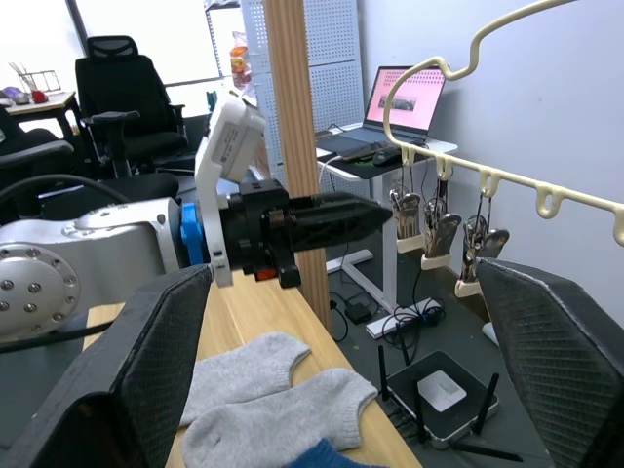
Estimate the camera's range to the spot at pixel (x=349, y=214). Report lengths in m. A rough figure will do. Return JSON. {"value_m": 0.25}
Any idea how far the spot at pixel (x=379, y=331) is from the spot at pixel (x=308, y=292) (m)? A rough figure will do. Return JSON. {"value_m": 0.83}
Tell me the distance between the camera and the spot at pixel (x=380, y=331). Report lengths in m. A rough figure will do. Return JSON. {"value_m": 1.38}
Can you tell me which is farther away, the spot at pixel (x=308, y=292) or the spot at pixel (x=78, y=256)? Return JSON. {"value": "spot at pixel (x=308, y=292)"}
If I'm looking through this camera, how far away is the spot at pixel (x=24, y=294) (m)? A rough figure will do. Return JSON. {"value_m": 0.21}
